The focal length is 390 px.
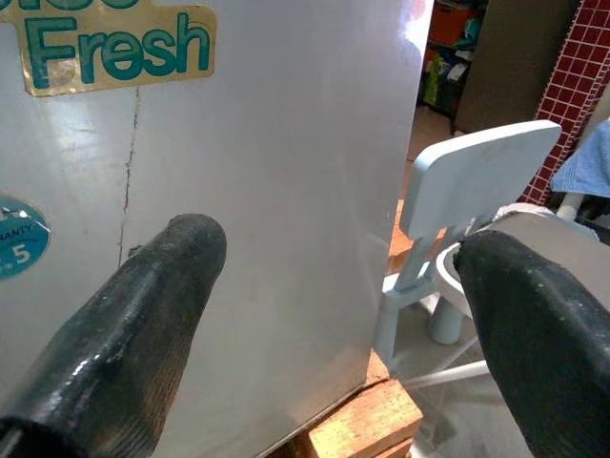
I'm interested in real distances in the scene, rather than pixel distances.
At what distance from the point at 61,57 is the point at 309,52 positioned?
0.578 feet

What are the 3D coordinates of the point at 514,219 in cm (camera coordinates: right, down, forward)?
(44.1, -1.3, 80.6)

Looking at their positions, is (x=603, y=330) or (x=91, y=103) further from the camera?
(x=91, y=103)

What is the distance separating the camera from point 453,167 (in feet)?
1.977

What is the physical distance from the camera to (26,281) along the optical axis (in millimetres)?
271

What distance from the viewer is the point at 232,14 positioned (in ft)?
0.854

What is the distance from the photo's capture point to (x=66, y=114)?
9.25 inches

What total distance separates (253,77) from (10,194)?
0.593ft

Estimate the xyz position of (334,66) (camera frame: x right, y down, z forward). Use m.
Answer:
(0.025, -0.139, 0.332)

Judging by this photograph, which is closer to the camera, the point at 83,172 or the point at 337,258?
the point at 83,172

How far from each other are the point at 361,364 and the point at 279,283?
30.8cm

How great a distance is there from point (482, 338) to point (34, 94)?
0.855 ft

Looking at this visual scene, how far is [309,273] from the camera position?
447 mm

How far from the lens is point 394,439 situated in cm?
66.1

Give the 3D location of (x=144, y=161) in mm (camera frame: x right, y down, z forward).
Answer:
(-117, -46, 275)

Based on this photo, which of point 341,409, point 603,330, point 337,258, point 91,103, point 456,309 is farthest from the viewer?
point 456,309

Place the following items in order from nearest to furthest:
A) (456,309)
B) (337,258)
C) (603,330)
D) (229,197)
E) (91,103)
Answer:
1. (603,330)
2. (91,103)
3. (229,197)
4. (337,258)
5. (456,309)

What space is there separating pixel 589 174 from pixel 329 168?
1218 millimetres

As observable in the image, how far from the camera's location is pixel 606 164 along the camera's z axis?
1.187m

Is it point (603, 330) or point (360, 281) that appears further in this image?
point (360, 281)

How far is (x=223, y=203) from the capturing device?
331 millimetres

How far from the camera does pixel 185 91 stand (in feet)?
0.878

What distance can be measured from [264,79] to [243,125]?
39mm
